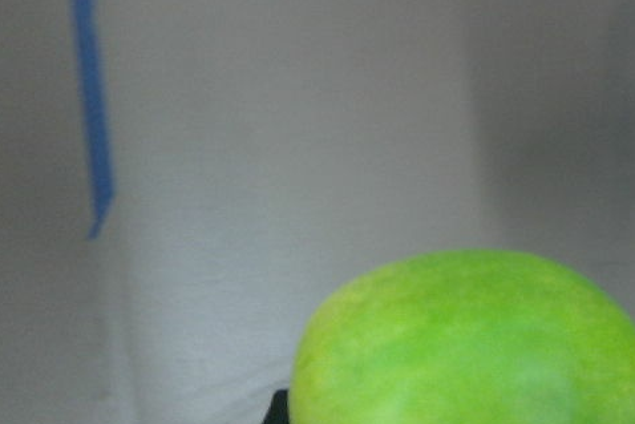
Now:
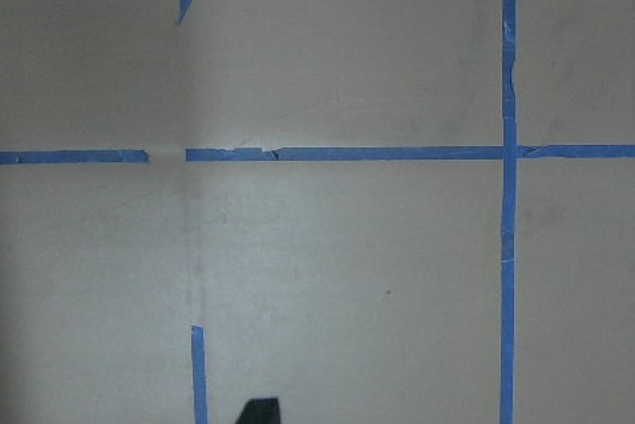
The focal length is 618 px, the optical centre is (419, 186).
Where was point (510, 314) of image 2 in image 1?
out of view
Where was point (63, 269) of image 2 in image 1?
out of view
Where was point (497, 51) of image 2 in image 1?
out of view
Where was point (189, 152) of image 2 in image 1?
out of view
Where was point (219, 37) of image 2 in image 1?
[167, 254]
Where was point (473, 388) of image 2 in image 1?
out of view
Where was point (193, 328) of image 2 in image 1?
out of view
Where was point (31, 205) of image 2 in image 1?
out of view
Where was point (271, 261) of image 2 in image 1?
out of view
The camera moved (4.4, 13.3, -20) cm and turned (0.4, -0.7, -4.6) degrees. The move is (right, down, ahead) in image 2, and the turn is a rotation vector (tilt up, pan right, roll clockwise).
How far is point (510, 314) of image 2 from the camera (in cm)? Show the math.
Match in image 1: out of view, so can't triangulate
Depth ≈ 48.0 cm
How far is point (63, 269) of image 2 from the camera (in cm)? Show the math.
Match in image 1: out of view, so can't triangulate
Depth ≈ 48.7 cm
